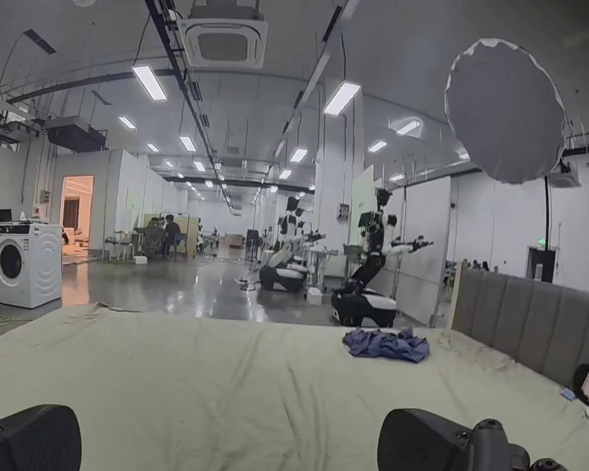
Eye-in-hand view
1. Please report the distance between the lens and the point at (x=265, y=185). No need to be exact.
852 cm
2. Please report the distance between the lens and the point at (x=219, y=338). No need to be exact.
83 cm
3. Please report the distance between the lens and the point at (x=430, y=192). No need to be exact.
321 cm
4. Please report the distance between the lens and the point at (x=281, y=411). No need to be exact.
47 cm
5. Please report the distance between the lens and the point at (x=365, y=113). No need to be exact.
777 cm
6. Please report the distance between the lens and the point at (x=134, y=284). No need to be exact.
362 cm
